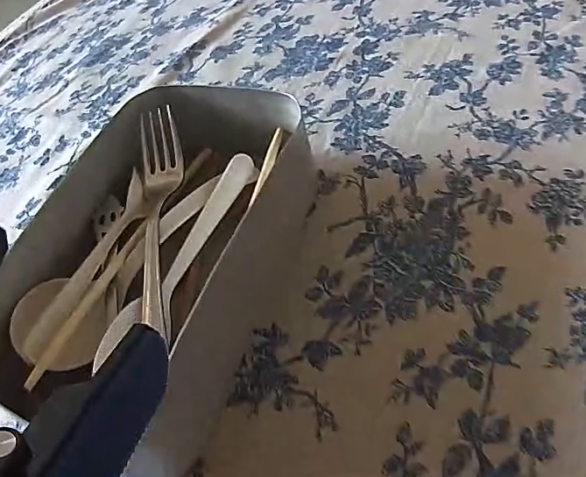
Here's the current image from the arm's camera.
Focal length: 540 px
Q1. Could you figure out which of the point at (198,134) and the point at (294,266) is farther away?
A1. The point at (198,134) is farther.

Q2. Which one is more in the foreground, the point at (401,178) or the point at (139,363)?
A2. That's the point at (139,363).

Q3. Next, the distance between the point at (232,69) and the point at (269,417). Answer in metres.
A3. Estimated: 0.285 metres.

